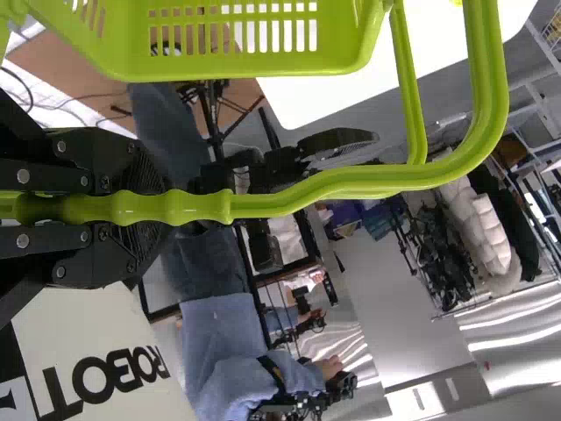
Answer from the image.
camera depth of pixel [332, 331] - 3.63 meters.
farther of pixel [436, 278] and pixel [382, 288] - Pixel [382, 288].
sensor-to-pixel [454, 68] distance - 2.28 meters.
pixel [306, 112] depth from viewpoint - 0.85 meters.
